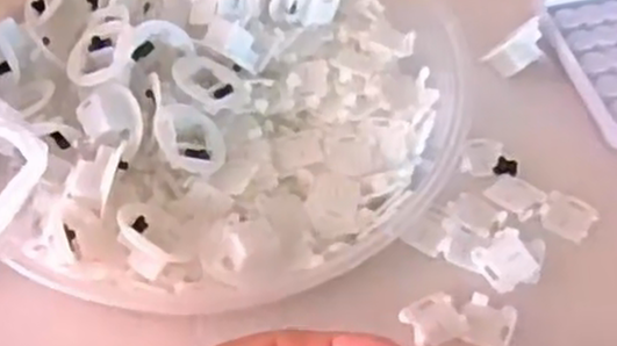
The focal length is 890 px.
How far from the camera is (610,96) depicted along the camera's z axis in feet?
1.337

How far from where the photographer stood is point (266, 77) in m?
0.399

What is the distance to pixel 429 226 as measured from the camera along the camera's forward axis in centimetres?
37.1

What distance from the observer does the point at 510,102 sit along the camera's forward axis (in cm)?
41.7

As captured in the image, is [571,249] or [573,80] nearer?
[571,249]

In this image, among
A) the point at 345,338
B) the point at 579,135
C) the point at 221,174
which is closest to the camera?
the point at 345,338

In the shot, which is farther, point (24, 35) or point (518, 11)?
point (518, 11)

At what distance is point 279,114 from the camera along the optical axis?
386mm

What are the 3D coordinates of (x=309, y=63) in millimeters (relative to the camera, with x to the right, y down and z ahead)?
(0, -49, 400)

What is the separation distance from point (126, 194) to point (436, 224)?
128 millimetres

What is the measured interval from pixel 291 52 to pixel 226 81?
42mm

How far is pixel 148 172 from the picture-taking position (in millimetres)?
364

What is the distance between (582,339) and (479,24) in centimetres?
17.5

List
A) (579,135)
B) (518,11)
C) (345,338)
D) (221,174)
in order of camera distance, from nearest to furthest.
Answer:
(345,338) → (221,174) → (579,135) → (518,11)

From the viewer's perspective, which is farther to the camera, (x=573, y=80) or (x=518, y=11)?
(x=518, y=11)

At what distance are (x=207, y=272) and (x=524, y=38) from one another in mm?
191

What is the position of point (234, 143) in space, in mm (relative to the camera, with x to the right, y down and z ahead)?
(-31, -12, 371)

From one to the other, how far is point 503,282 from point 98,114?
0.174 metres

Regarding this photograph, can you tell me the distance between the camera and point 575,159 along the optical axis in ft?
1.303

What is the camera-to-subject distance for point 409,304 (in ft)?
1.170

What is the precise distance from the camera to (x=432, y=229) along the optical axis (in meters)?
0.370

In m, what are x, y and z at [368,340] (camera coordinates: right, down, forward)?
(0.019, 0.053, 0.280)

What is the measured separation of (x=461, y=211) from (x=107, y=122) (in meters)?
0.150
